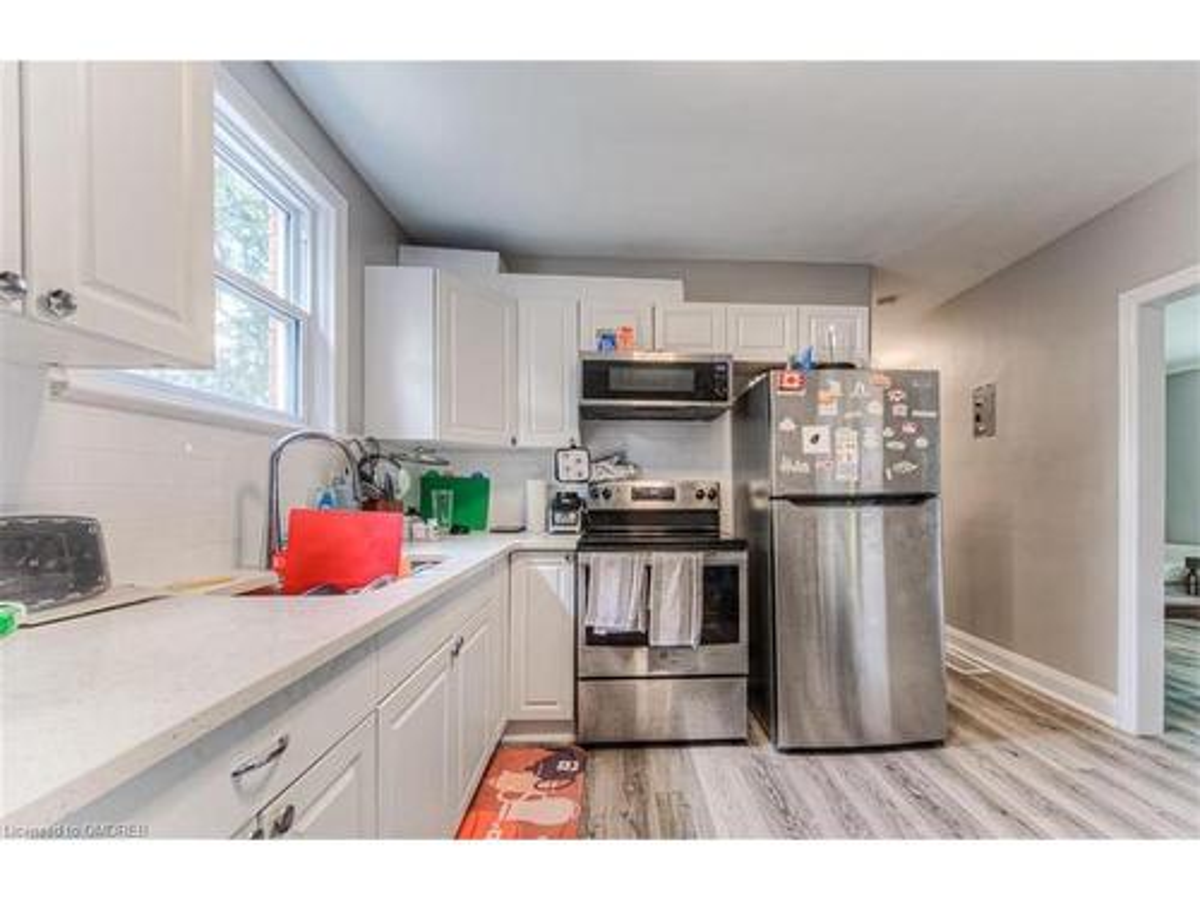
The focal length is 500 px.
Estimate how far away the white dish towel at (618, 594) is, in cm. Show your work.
Opposite edges: (614, 552), (614, 634)
Actual size ~ 34.4 cm
Size in the image = 634 - 552 = 82 px
Distance from the camera = focal length * actual size / size in the image = 500 * 34.4 / 82 = 209.8 cm
